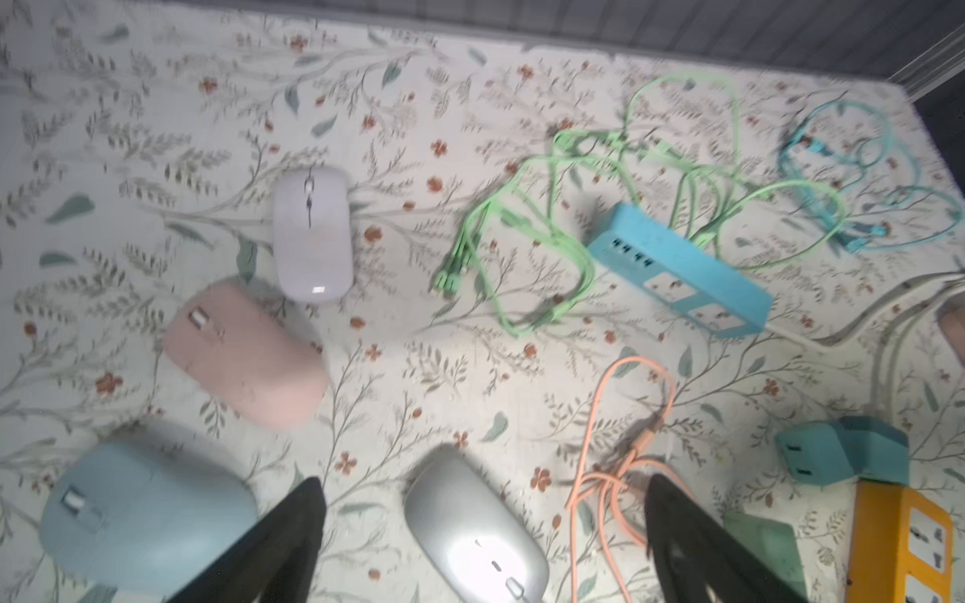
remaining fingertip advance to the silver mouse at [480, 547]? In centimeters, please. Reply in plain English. Along the gripper's pointing direction, the silver mouse at [480, 547] lies ahead of the fingertips by 6.7 cm.
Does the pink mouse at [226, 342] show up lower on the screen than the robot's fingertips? No.
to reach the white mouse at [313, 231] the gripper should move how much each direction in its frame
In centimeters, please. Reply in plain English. In the tool frame, the white mouse at [313, 231] is offset from the fingertips by 13.0 cm left, 1.5 cm up and 19.3 cm forward.
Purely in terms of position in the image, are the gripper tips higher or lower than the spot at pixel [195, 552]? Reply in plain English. The gripper tips are higher in the image.
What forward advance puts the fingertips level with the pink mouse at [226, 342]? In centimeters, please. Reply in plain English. In the pointing direction, the distance still to close between the jaws and the pink mouse at [226, 342] is 12.1 cm.
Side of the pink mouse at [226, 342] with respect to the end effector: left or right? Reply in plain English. Horizontally, the pink mouse at [226, 342] is offset from the gripper to the left.
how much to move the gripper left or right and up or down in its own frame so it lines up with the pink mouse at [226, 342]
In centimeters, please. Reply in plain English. The sideways and vertical offset from the gripper's axis to the pink mouse at [226, 342] is 16.5 cm left and 3.3 cm down.
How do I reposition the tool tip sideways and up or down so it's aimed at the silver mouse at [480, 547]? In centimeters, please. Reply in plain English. The horizontal and vertical correction to target the silver mouse at [480, 547] is 0.1 cm left and 14.7 cm down.
